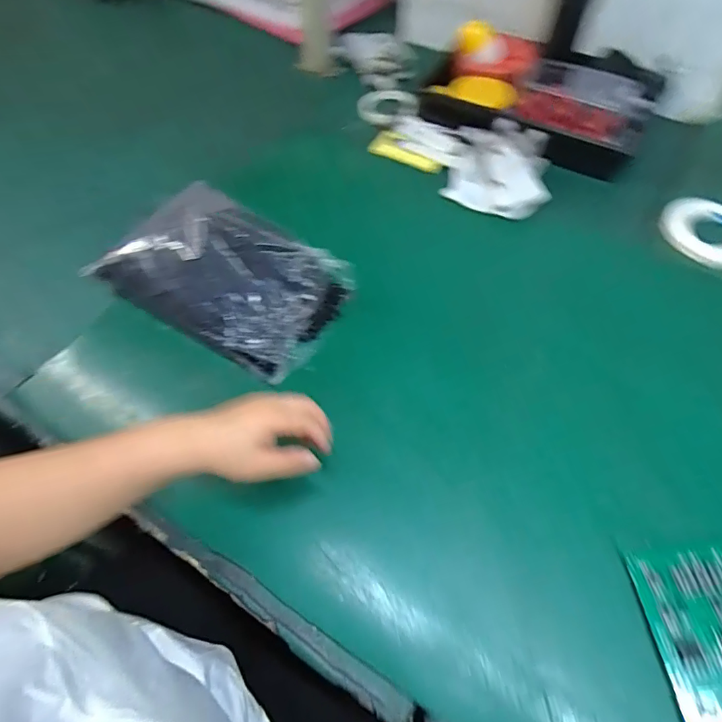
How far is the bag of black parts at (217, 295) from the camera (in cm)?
61.2
